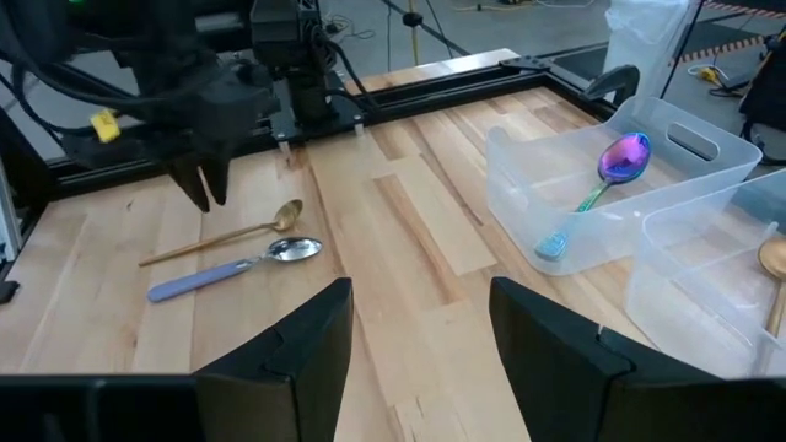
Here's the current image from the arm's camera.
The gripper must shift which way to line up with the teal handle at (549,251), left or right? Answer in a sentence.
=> With respect to the fingers, the teal handle at (549,251) is located on the right.
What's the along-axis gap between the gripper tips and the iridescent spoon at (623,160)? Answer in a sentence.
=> Only counting the approach direction, the iridescent spoon at (623,160) is forward of the fingertip plane by 30.1 centimetres.
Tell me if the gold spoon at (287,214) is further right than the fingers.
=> No
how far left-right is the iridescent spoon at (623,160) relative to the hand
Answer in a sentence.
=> The left/right displacement of the iridescent spoon at (623,160) relative to the tool tip is 22.3 centimetres right.
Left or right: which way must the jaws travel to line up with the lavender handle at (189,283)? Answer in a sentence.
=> To line up with the lavender handle at (189,283), the gripper must shift left.
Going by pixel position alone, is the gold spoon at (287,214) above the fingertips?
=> Yes.
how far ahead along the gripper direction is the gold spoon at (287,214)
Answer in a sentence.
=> Ignoring sideways offset, the gold spoon at (287,214) is ahead of the fingertips along the approach axis by 30.2 centimetres.
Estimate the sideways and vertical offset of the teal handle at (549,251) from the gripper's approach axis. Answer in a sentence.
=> The alignment correction needed for the teal handle at (549,251) in the gripper's own frame is 12.0 centimetres right and 8.0 centimetres down.
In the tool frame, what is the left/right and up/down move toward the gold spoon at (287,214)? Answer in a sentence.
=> In the end effector's frame, pointing the fingers straight at the gold spoon at (287,214) calls for a shift of 11.9 centimetres left and 8.3 centimetres down.
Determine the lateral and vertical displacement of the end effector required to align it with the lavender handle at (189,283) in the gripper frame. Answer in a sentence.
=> In the gripper's own frame, pointing the fingers straight at the lavender handle at (189,283) calls for a shift of 19.7 centimetres left and 12.6 centimetres down.
